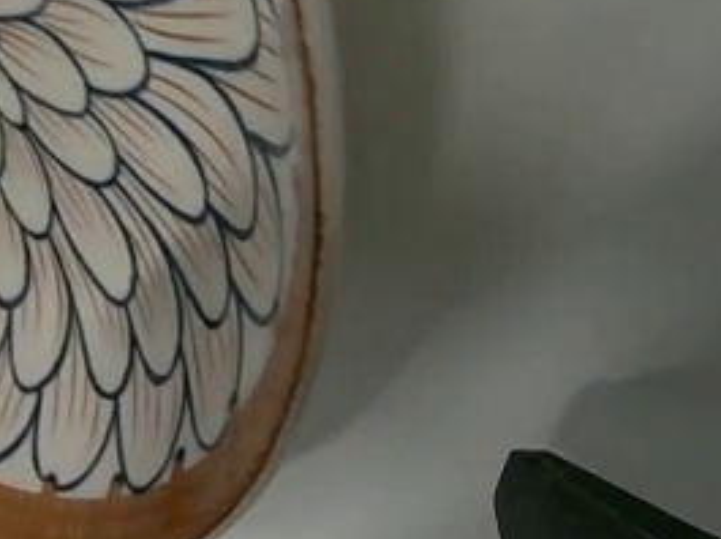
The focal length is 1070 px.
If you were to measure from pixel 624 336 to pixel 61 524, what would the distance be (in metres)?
0.107

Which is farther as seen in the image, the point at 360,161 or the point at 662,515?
the point at 360,161

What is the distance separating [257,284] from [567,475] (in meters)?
0.056

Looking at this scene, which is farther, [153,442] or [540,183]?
[153,442]

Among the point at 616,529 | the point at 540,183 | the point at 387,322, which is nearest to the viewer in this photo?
the point at 616,529

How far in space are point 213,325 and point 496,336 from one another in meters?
0.045

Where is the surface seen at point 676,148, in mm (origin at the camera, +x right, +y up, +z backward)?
(37, 14, -136)

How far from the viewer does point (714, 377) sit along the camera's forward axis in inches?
5.78

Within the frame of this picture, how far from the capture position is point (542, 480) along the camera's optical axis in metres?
0.138

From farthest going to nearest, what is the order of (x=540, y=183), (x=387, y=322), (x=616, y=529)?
(x=387, y=322) > (x=540, y=183) > (x=616, y=529)

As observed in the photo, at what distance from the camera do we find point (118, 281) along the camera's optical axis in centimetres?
19.1

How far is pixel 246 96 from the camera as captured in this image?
16.1 centimetres

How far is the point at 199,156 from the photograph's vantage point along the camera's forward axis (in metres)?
0.172

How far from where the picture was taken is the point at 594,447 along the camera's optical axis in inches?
6.38

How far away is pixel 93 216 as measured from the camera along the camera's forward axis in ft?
0.628

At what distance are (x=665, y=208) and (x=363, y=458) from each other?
0.073 metres

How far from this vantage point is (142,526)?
0.576 ft

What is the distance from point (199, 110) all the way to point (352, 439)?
0.063 metres

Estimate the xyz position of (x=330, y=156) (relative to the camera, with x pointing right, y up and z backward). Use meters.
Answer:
(-0.004, 0.013, -0.124)

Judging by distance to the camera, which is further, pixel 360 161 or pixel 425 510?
pixel 425 510

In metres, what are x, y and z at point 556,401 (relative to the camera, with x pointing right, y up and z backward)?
(0.028, -0.019, -0.162)

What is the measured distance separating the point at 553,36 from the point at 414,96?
2.2cm

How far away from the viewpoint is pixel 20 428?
207mm
